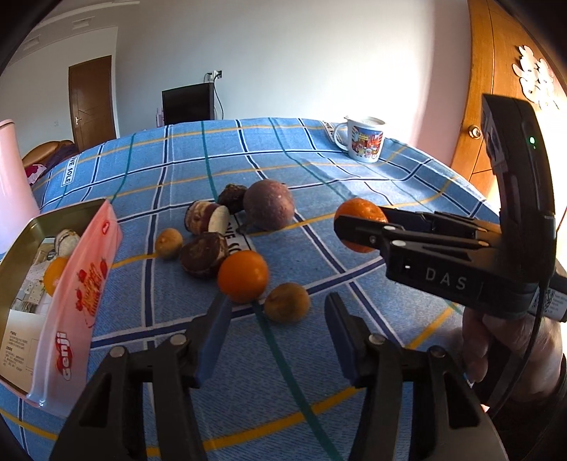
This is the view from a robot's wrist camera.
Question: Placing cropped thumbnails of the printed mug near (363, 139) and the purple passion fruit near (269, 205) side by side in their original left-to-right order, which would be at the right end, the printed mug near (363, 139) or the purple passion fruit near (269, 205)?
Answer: The printed mug.

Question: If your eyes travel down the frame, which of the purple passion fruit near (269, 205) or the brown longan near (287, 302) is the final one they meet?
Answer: The brown longan.

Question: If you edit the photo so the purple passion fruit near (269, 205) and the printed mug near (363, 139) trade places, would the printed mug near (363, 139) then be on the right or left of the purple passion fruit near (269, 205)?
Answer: Left.

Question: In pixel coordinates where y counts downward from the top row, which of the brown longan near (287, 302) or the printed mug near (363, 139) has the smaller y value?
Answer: The printed mug.

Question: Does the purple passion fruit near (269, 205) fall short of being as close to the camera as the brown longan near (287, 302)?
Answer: Yes.

